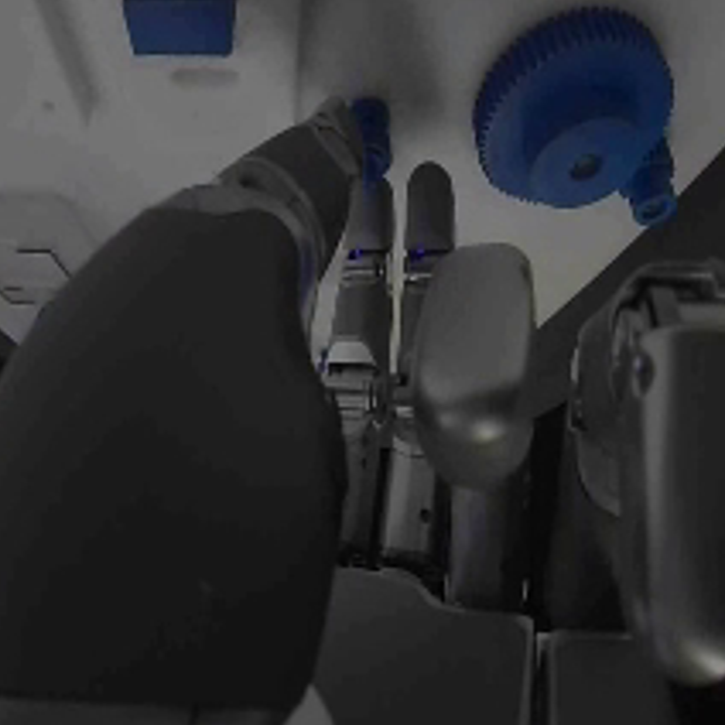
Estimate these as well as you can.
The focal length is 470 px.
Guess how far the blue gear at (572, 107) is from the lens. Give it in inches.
It's about 4.1 in away.

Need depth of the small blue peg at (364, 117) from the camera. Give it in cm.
I'd say 12.3 cm.

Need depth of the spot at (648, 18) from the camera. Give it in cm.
Maybe 9.7 cm.

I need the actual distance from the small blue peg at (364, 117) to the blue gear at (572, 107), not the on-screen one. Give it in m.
I get 0.057 m.

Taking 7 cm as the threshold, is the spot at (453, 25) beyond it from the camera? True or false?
true

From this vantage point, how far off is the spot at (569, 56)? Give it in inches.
Looks like 3.8 in.

